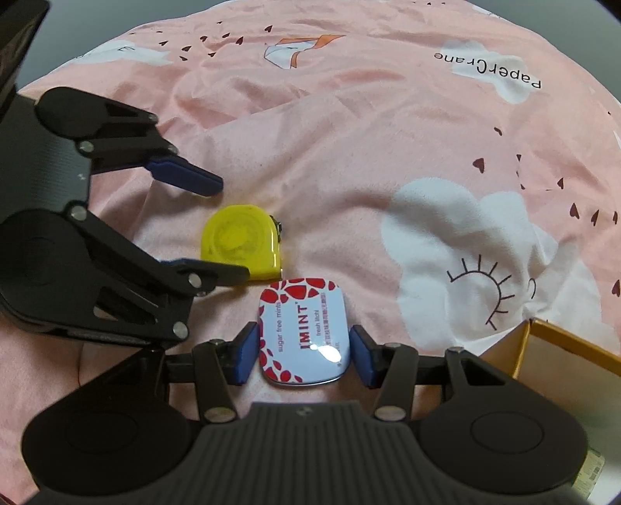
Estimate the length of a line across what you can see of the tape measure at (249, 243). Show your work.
Physical span ≈ 5.4 cm
Edges: (200, 243), (280, 243)
Span in pixels = 280 − 200 = 80 px
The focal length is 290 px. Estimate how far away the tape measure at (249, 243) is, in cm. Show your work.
Distance from the camera = focal length × physical span / span in pixels = 290 × 5.4 / 80 = 19.6 cm
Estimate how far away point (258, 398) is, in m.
0.142
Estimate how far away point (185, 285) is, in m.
0.123
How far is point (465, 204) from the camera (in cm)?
16.0
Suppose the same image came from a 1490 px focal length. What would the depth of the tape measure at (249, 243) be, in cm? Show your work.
Distance from the camera = focal length × physical span / span in pixels = 1490 × 5.4 / 80 = 100.6 cm
